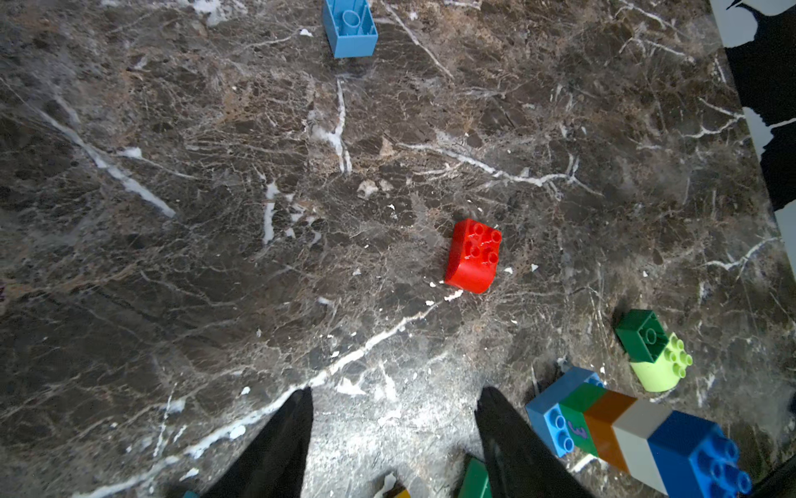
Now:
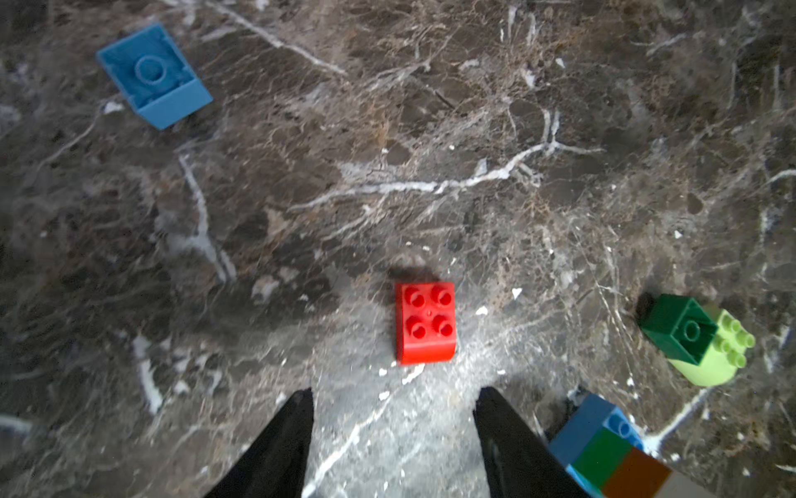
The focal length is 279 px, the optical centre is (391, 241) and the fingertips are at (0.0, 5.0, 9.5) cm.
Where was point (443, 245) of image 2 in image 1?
[491, 212]
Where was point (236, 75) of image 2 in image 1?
[387, 48]
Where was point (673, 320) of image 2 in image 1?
[640, 322]
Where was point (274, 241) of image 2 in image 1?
[382, 160]
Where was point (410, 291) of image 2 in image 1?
[473, 223]
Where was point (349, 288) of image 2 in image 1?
[423, 213]
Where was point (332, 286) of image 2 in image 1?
[412, 207]
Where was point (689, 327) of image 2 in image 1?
[650, 333]
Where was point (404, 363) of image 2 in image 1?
[450, 284]
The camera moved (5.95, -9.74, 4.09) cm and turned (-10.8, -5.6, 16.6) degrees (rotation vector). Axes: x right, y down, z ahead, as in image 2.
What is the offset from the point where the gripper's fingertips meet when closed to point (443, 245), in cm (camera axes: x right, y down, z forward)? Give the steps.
Match in image 1: (491, 212)
Lens distortion: small
Corrected for the turn = (491, 212) rotated by (10.8, 5.6, -16.6) degrees = (507, 121)
Disparity in y = 121 - 245 = -124 px
Pixels from centre = 121 - 241 = -120 px
Depth = (focal length * move down - pixels from centre * move ahead) / disparity = (279 * (-9.74) - (-120) * 4.09) / (-124) = (-2717.46 - (-490.8)) / (-124) = -2226.66 / (-124) = 18.0 cm
Right of the camera = (x - centre x) * depth / focal length = (443 - 391) * 18.0 / 279 = 3.4 cm
Down from the camera = (y - centre y) * depth / focal length = (245 - 241) * 18.0 / 279 = 0.3 cm
From the fingertips = (right, down, depth) - fingertips = (3.4, 0.3, 18.0) - (0.0, 5.0, 9.5) = (3.4, -4.7, 8.5) cm
Between the fingers? no
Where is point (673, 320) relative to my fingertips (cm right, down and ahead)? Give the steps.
Match in image 1: (640, 322)
Lens distortion: small
Corrected for the turn = (640, 322) rotated by (10.8, 5.6, -16.6) degrees = (696, 189)
Disparity in y = 189 - 320 = -131 px
Pixels from centre = 189 - 241 = -52 px
Depth = (focal length * move down - pixels from centre * move ahead) / disparity = (279 * (-9.74) - (-52) * 4.09) / (-131) = (-2717.46 - (-212.68)) / (-131) = -2504.78 / (-131) = 19.1 cm
Right of the camera ≈ 19.4 cm
Down from the camera ≈ 5.1 cm
From the fingertips = (right, down, depth) - fingertips = (19.4, 5.1, 19.1) - (0.0, 5.0, 9.5) = (19.4, 0.1, 9.6) cm
Between the fingers? no
